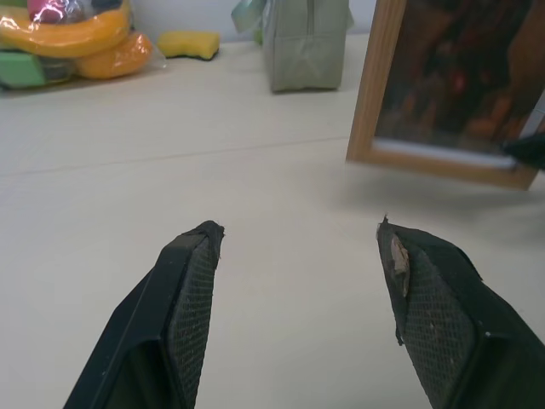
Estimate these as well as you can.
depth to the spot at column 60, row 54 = 17.8 inches
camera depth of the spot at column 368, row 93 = 8.3 inches
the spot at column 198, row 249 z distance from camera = 3.2 inches
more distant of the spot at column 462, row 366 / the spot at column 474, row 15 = the spot at column 474, row 15
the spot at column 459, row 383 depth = 2.4 inches
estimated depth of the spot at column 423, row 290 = 2.9 inches
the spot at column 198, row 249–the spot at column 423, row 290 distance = 2.1 inches
